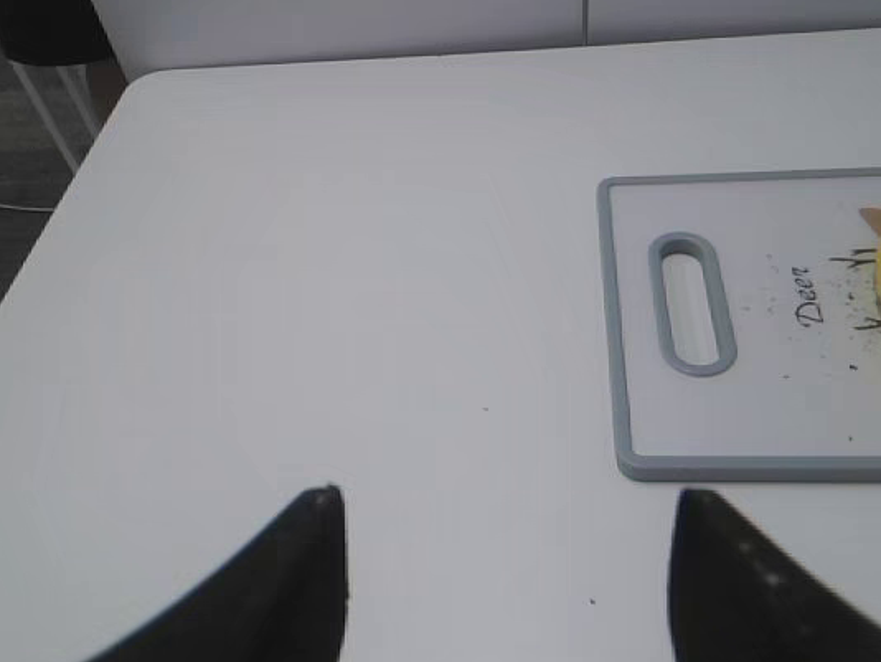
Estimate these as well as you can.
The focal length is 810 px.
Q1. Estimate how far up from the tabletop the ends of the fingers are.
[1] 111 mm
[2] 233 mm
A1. 2

